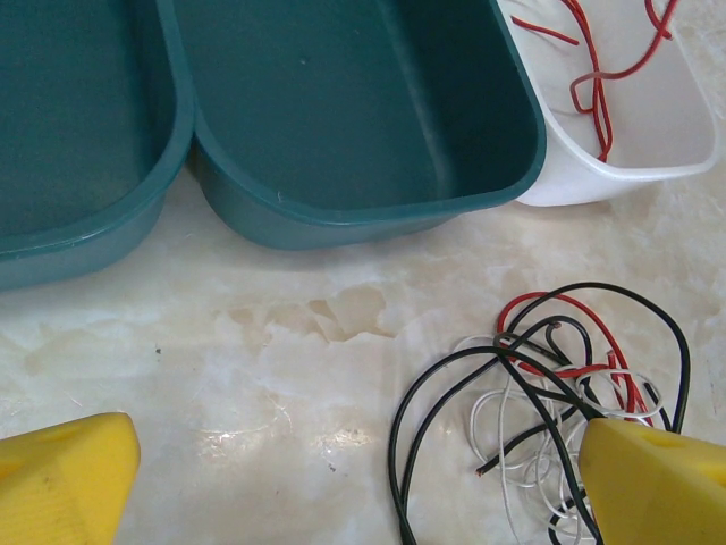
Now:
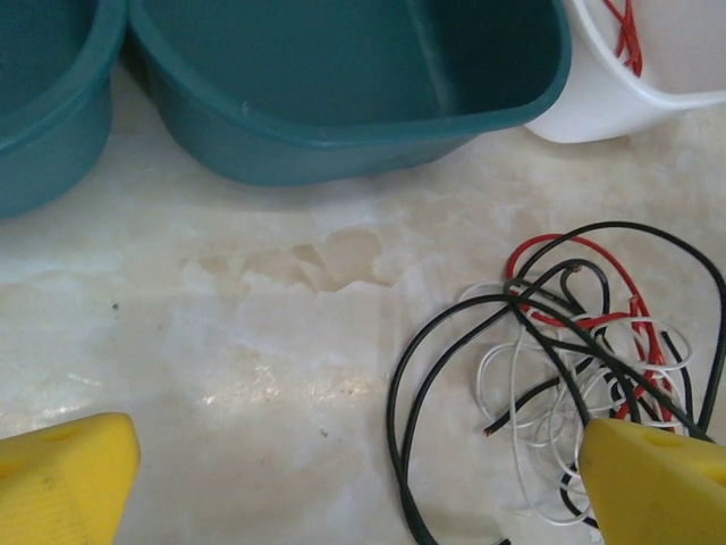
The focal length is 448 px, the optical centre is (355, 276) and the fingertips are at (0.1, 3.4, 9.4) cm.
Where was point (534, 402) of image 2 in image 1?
[523, 445]
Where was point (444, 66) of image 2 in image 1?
[442, 147]
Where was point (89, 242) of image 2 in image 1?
[138, 296]
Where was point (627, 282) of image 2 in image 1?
[608, 336]
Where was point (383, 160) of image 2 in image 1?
[389, 229]
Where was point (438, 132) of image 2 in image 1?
[434, 211]
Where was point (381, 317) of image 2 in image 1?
[384, 364]
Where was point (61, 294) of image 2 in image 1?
[114, 339]
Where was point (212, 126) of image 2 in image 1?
[249, 207]
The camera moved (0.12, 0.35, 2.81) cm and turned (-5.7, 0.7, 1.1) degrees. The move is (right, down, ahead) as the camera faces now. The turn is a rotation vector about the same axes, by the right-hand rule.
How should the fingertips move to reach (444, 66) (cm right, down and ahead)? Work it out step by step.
In image 1: (442, 147)
Lens distortion: small
Without the rotation = (442, 147) rotated by (5.7, -0.7, -1.1) degrees = (436, 96)
Parallax in y = 96 - 66 = 30 px
Pixels from centre = 96 - 276 = -180 px
Depth = (focal length * move down - pixels from centre * move ahead) / parallax = (448 * 0.35 - (-180) * 2.81) / 30 = (156.8 - (-505.8)) / 30 = 662.6 / 30 = 22.1 cm
Right of the camera = (x - centre x) * depth / focal length = (444 - 355) * 22.1 / 448 = 4.4 cm
Down from the camera = (y - centre y) * depth / focal length = (66 - 276) * 22.1 / 448 = -10.4 cm
From the fingertips = (right, down, depth) - fingertips = (4.4, -10.4, 22.1) - (0.1, 3.4, 9.4) = (4.3, -13.8, 12.7) cm
Is that point where the fingertips would close? no
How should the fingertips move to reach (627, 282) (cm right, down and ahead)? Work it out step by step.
In image 1: (608, 336)
Lens distortion: small
Without the rotation = (608, 336) rotated by (5.7, -0.7, -1.1) degrees = (600, 286)
Parallax in x = 600 - 627 = -27 px
Pixels from centre = 600 - 355 = 245 px
Depth = (focal length * move right - pixels from centre * move ahead) / parallax = (448 * 0.12 - 245 * 2.81) / (-27) = (53.76 - 688.45) / (-27) = -634.69 / (-27) = 23.5 cm
Right of the camera ~ 14.5 cm
Down from the camera ~ 0.3 cm
From the fingertips = (right, down, depth) - fingertips = (14.5, 0.3, 23.5) - (0.1, 3.4, 9.4) = (14.4, -3.1, 14.1) cm
Is that point where the fingertips would close? no
